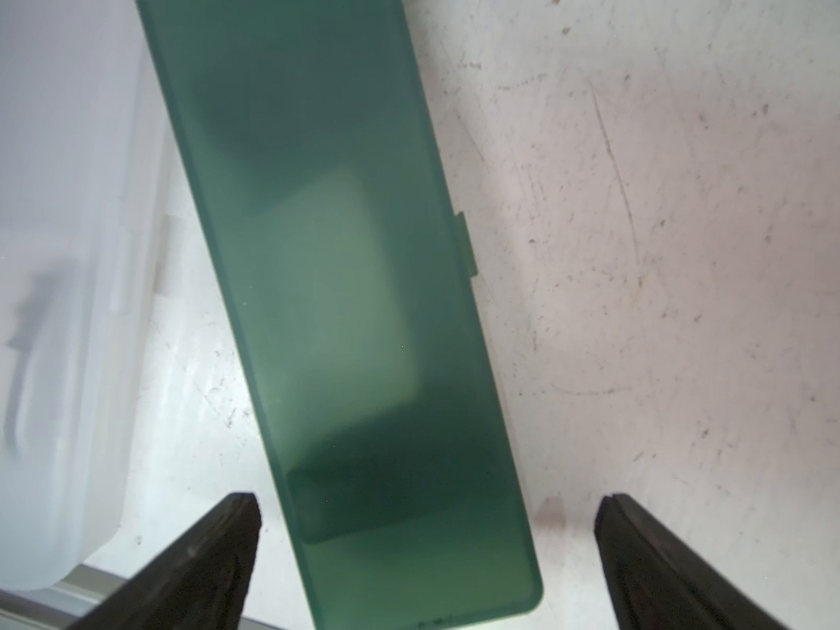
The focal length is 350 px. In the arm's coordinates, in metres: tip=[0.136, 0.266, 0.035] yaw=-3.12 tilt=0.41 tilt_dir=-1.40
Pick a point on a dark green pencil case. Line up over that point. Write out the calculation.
Dark green pencil case: pixel (340, 305)
Where the gripper would land: (444, 494)
Gap right in the image ≈ -0.030 m
Gap up in the image ≈ 0.053 m
Image right, in the arm's axes = (cos(yaw), sin(yaw)) = (cos(-3.12), sin(-3.12)) = (-1.000, -0.022)
Image up, in the arm's axes = (-sin(yaw), cos(yaw)) = (0.022, -1.000)
Move = gap right × image right + gap up × image up = -0.030 × (-1.000, -0.022) + 0.053 × (0.022, -1.000) = (0.031, -0.052) m
New position = tip + move = (0.136, 0.266) + (0.031, -0.052) = (0.167, 0.214) m
Distance to move = √(0.031² + (-0.052)²) = 0.061 m
Already lined up (within 0.02 m)? 0.061 ≥ 0.02, so no
